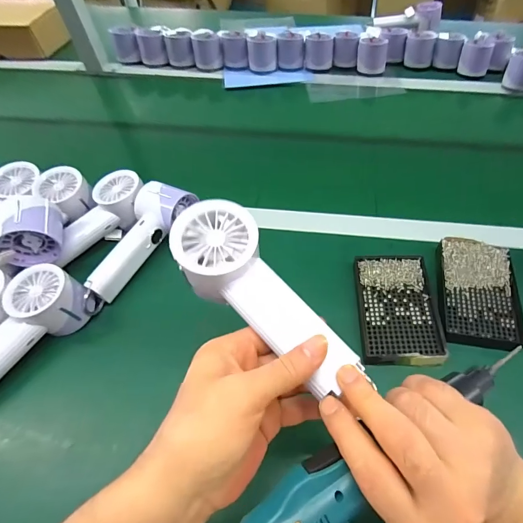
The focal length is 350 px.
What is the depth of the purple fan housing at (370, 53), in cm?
80.7
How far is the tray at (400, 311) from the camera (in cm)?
42.2
